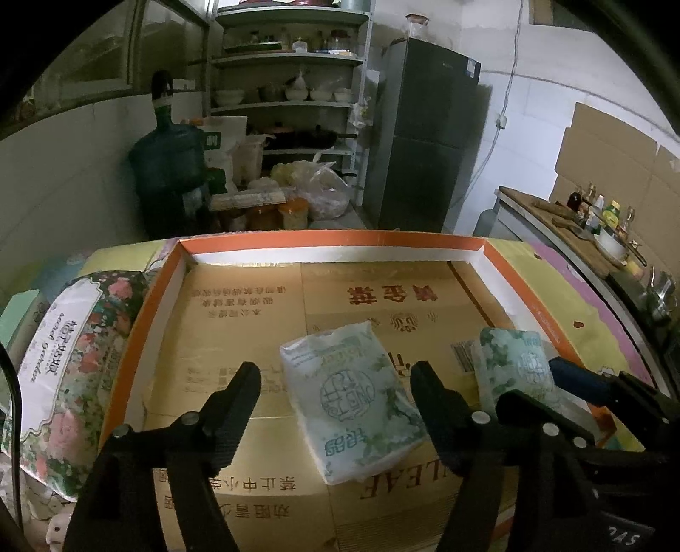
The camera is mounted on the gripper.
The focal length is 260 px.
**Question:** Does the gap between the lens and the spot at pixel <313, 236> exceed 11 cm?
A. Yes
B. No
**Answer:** A

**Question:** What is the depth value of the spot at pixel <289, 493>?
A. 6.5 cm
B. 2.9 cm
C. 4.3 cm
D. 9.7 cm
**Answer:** D

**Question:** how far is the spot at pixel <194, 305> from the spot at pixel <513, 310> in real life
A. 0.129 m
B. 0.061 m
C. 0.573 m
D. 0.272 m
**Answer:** D

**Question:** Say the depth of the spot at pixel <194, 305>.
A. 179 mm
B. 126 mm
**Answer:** A

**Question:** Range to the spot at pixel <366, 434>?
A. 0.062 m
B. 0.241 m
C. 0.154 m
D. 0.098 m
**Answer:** D

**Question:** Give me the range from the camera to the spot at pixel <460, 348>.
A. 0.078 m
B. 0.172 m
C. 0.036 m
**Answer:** B

